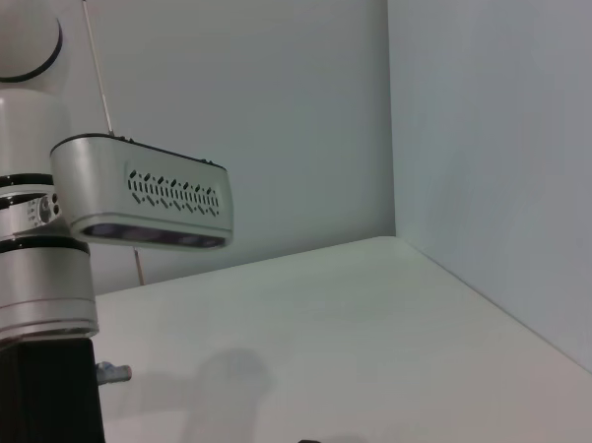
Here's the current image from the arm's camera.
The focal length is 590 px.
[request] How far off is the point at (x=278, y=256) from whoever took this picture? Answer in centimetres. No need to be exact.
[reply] 86 centimetres
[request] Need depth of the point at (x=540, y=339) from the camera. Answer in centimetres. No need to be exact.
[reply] 60 centimetres
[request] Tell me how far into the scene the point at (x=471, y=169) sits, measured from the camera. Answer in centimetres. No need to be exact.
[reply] 65 centimetres
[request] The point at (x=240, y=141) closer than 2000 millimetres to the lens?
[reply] yes
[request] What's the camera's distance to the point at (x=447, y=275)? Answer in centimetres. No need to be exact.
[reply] 75 centimetres
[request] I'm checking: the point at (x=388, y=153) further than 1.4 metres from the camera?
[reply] no
